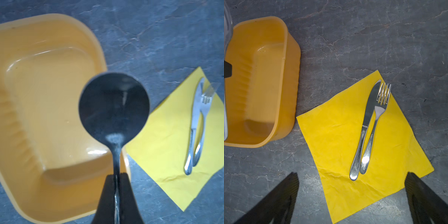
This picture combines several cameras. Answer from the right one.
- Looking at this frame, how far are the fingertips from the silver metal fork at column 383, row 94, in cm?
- Around 18.4 centimetres
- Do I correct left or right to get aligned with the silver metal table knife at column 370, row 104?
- Right
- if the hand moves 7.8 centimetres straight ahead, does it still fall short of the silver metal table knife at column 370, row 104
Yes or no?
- Yes
